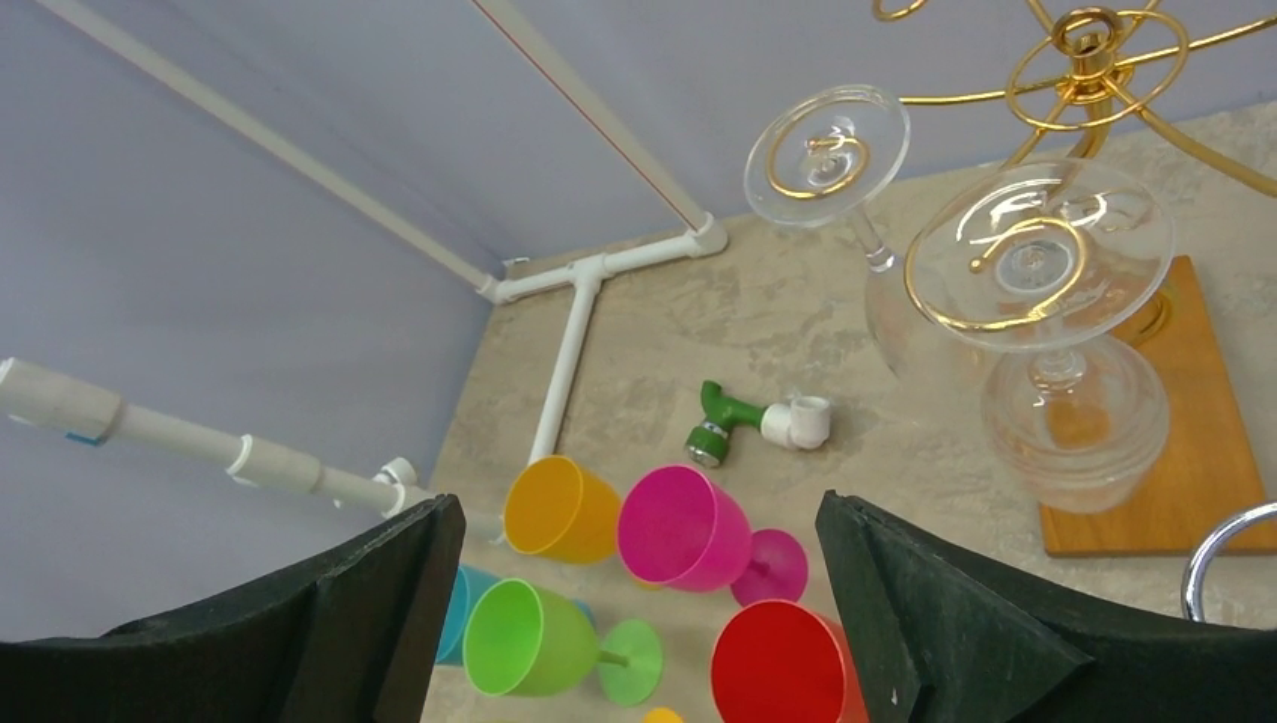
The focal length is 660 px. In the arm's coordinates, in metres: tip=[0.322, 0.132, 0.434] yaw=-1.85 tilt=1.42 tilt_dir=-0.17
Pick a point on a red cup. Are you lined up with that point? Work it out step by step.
Red cup: pixel (782, 669)
Spot straight below the gripper: (1004, 685)
Offset right in the image: about -0.102 m
Offset up in the image: about 0.004 m
Image right, in the arm's axes = (cos(yaw), sin(yaw)) = (cos(-1.85), sin(-1.85)) = (-0.276, -0.961)
Image up, in the arm's axes = (-sin(yaw), cos(yaw)) = (0.961, -0.276)
Move = offset right * image right + offset up * image up = -0.102 * (-0.276, -0.961) + 0.004 * (0.961, -0.276) = (0.032, 0.097) m
Goal = tip + move = (0.322, 0.132) + (0.032, 0.097) = (0.354, 0.229) m
Length of the move = sqrt(0.032^2 + 0.097^2) = 0.102 m
Lined up (within 0.02 m)? 0.102 >= 0.02, so no
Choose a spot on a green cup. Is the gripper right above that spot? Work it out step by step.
Green cup: pixel (517, 609)
Spot straight below the gripper: (1004, 685)
Offset right in the image: about -0.315 m
Offset up in the image: about 0.064 m
Image right, in the arm's axes = (cos(yaw), sin(yaw)) = (cos(-1.85), sin(-1.85)) = (-0.276, -0.961)
Image up, in the arm's axes = (-sin(yaw), cos(yaw)) = (0.961, -0.276)
Move = offset right * image right + offset up * image up = -0.315 * (-0.276, -0.961) + 0.064 * (0.961, -0.276) = (0.148, 0.285) m
Goal = tip + move = (0.322, 0.132) + (0.148, 0.285) = (0.470, 0.417) m
Length of the move = sqrt(0.148^2 + 0.285^2) = 0.321 m
Lined up (within 0.02 m)? 0.321 >= 0.02, so no
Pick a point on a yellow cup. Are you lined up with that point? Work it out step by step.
Yellow cup: pixel (551, 481)
Spot straight below the gripper: (1004, 685)
Offset right in the image: about -0.290 m
Offset up in the image: about 0.167 m
Image right, in the arm's axes = (cos(yaw), sin(yaw)) = (cos(-1.85), sin(-1.85)) = (-0.276, -0.961)
Image up, in the arm's axes = (-sin(yaw), cos(yaw)) = (0.961, -0.276)
Move = offset right * image right + offset up * image up = -0.290 * (-0.276, -0.961) + 0.167 * (0.961, -0.276) = (0.241, 0.233) m
Goal = tip + move = (0.322, 0.132) + (0.241, 0.233) = (0.563, 0.365) m
Length of the move = sqrt(0.241^2 + 0.233^2) = 0.335 m
Lined up (within 0.02 m)? 0.335 >= 0.02, so no
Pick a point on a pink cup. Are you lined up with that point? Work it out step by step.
Pink cup: pixel (667, 523)
Spot straight below the gripper: (1004, 685)
Offset right in the image: about -0.187 m
Offset up in the image: about 0.117 m
Image right, in the arm's axes = (cos(yaw), sin(yaw)) = (cos(-1.85), sin(-1.85)) = (-0.276, -0.961)
Image up, in the arm's axes = (-sin(yaw), cos(yaw)) = (0.961, -0.276)
Move = offset right * image right + offset up * image up = -0.187 * (-0.276, -0.961) + 0.117 * (0.961, -0.276) = (0.164, 0.147) m
Goal = tip + move = (0.322, 0.132) + (0.164, 0.147) = (0.486, 0.279) m
Length of the move = sqrt(0.164^2 + 0.147^2) = 0.220 m
Lined up (within 0.02 m)? 0.220 >= 0.02, so no
